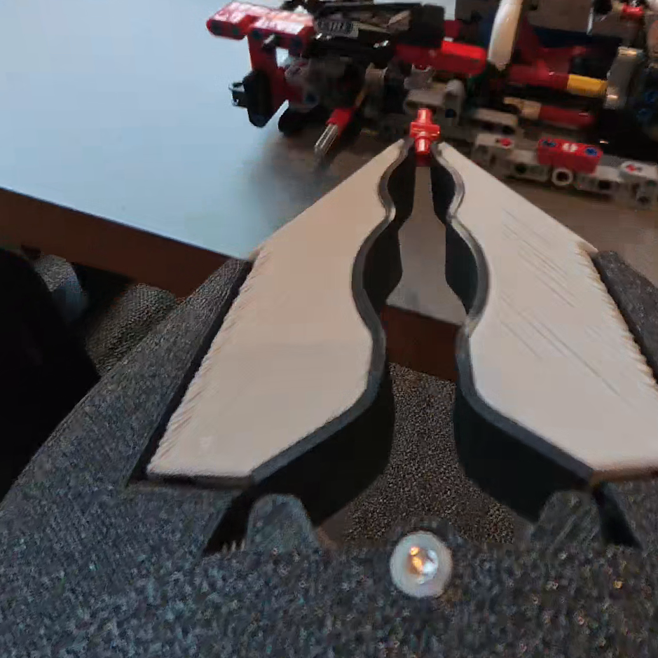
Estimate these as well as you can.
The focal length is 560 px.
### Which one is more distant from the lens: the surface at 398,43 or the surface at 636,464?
The surface at 398,43.

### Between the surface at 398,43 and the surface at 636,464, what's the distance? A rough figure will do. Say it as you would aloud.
Seventeen centimetres.

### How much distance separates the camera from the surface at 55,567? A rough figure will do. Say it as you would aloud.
Seven centimetres.

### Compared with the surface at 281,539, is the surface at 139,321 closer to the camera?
No.

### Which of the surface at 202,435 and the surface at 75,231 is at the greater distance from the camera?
The surface at 75,231.

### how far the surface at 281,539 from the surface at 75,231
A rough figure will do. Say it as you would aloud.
Nineteen centimetres.

